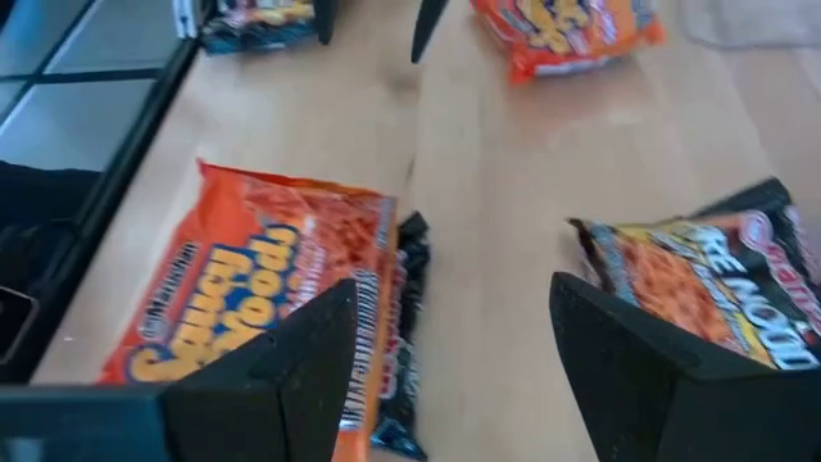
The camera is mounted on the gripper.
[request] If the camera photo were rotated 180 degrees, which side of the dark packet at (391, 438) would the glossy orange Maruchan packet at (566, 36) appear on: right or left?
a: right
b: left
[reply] b
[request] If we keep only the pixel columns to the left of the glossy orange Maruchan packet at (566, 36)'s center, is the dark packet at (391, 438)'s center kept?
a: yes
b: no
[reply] a
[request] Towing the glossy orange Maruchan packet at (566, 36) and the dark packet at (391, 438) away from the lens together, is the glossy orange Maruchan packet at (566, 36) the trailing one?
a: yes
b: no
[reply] b
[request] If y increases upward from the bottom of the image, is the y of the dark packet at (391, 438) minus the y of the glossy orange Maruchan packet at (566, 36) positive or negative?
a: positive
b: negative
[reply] b
